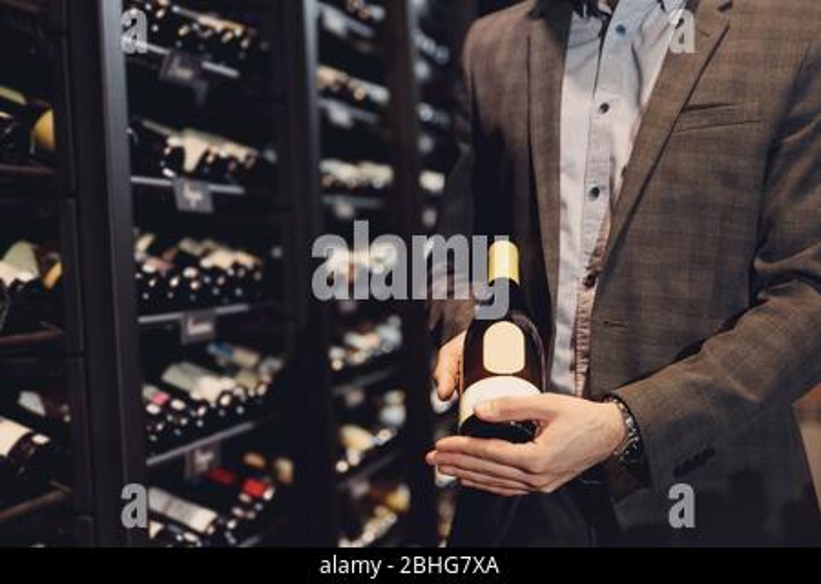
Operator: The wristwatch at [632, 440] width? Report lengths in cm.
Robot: Around 3.5 cm, I'd say.
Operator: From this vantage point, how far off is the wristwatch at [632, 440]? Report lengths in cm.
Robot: The camera is 182.5 cm from the wristwatch at [632, 440].
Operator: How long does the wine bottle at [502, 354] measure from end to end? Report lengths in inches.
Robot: Around 11.0 in long.
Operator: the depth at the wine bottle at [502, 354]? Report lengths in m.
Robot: It's 2.013 m away.
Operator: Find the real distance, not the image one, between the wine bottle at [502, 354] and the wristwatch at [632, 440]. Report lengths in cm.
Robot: approx 26.5 cm
